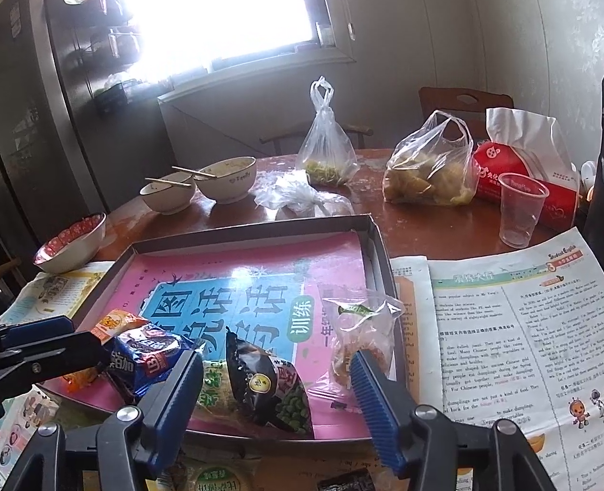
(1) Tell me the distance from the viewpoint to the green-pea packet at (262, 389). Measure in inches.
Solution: 5
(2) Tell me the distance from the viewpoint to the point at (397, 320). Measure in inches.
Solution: 7
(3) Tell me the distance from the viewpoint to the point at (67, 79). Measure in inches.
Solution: 25
